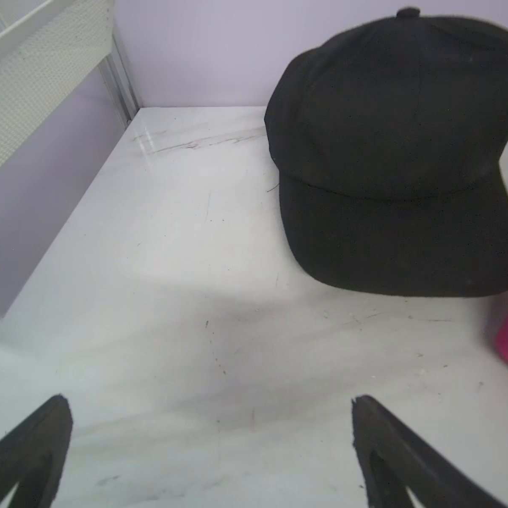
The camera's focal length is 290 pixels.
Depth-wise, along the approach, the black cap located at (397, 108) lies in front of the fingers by 6.2 in.
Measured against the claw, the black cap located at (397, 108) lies right.
